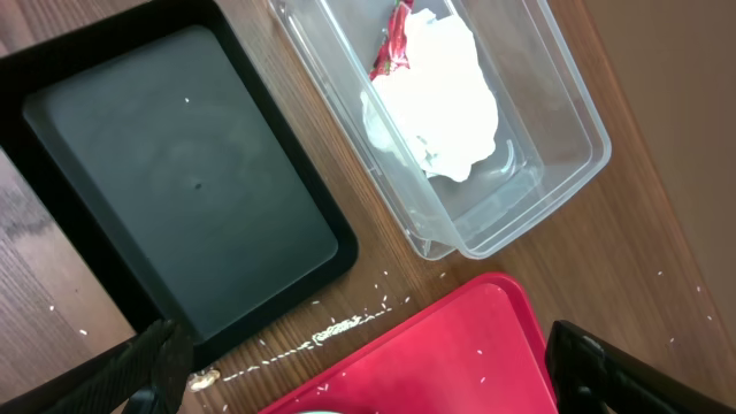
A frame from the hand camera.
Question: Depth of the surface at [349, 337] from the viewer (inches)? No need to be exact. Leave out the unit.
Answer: 15

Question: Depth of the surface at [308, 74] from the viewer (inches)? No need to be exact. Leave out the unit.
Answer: 14

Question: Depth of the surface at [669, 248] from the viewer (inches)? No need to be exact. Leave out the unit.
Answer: 20

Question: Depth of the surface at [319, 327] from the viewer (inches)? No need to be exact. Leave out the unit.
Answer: 14

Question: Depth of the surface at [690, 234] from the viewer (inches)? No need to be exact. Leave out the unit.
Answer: 20

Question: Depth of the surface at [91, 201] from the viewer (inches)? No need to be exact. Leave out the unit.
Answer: 12

